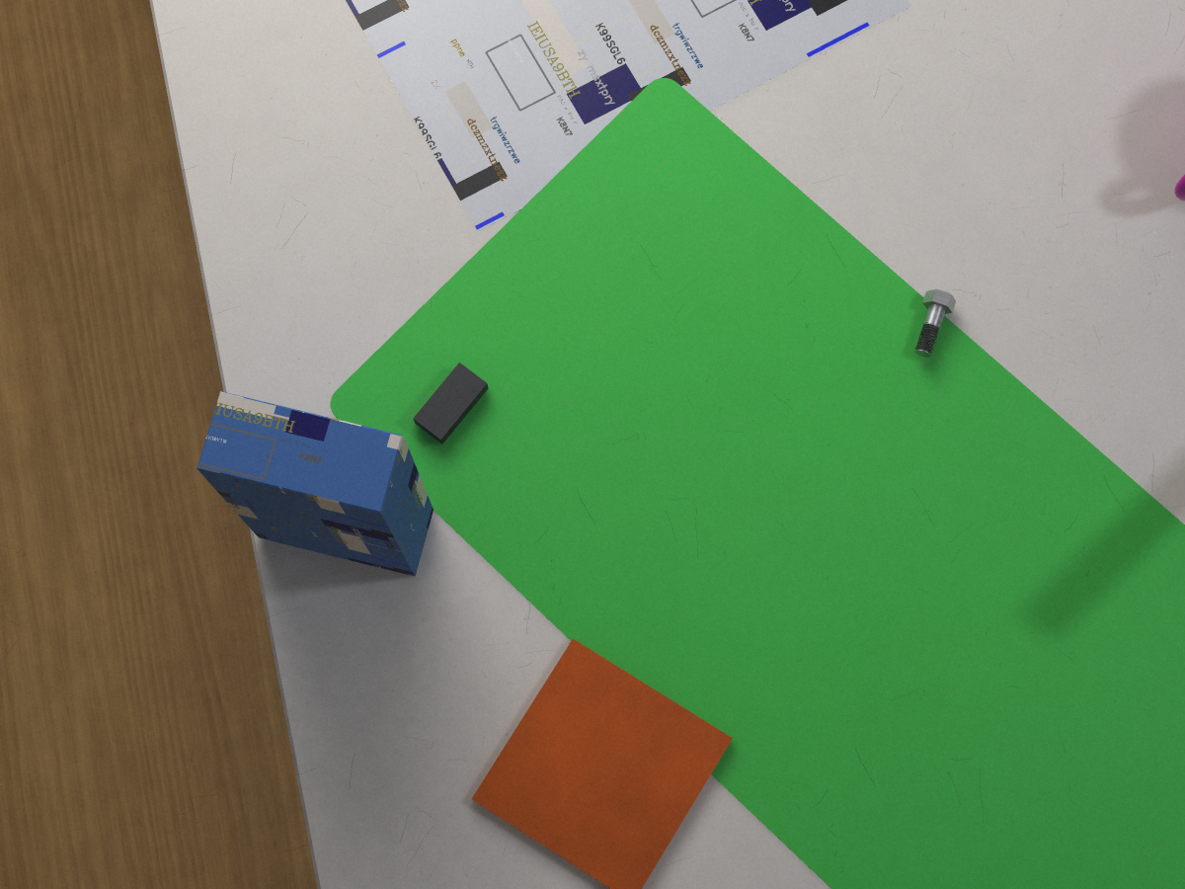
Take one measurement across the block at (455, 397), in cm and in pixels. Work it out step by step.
True size ≈ 4.3 cm
Endpoints: (427, 432), (474, 374)
Size in the image = sqrt((474 - 427)^2 + (432 - 374)^2) = 75 px
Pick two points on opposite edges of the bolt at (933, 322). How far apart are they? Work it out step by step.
True size ≈ 3.9 cm
Endpoints: (924, 355), (942, 291)
Size in the image = sqrt((942 - 924)^2 + (355 - 291)^2) = 66 px
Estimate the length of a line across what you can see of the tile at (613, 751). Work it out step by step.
True size ≈ 10.3 cm
Endpoints: (552, 850), (653, 689)
Size in the image = sqrt((653 - 552)^2 + (850 - 689)^2) = 190 px
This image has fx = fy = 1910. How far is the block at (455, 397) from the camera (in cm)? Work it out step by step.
Depth = focal length * true size / size in the image = 1910 * 4.3 / 75 = 109.5 cm
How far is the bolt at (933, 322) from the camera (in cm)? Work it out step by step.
Depth = focal length * true size / size in the image = 1910 * 3.9 / 66 = 112.9 cm
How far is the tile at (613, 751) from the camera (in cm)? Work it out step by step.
Depth = focal length * true size / size in the image = 1910 * 10.3 / 190 = 103.5 cm
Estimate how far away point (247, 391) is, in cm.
109.6
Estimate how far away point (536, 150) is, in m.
1.131
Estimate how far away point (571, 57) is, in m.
1.145
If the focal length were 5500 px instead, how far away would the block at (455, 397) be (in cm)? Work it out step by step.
Depth = focal length * true size / size in the image = 5500 * 4.3 / 75 = 315.3 cm
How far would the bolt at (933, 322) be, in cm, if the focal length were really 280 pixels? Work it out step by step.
Depth = focal length * true size / size in the image = 280 * 3.9 / 66 = 16.5 cm
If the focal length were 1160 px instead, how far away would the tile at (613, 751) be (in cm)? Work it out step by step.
Depth = focal length * true size / size in the image = 1160 * 10.3 / 190 = 62.9 cm
